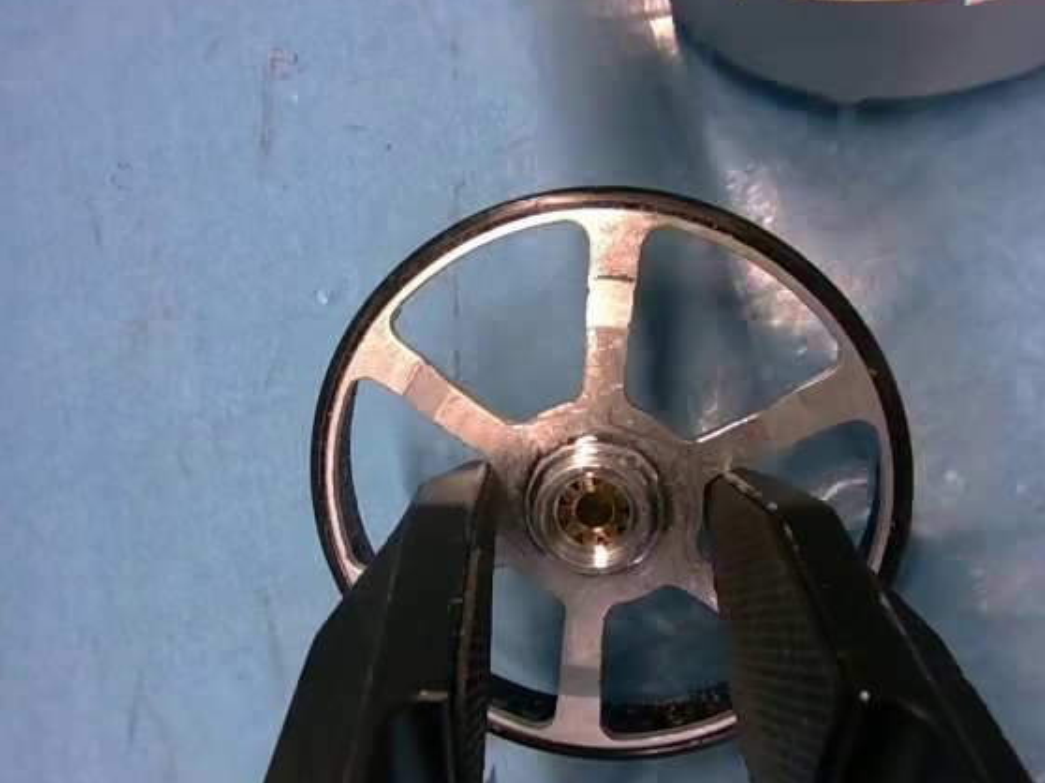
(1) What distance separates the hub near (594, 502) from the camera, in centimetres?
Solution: It's 10.8 centimetres away.
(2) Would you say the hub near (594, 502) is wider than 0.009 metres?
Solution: Yes.
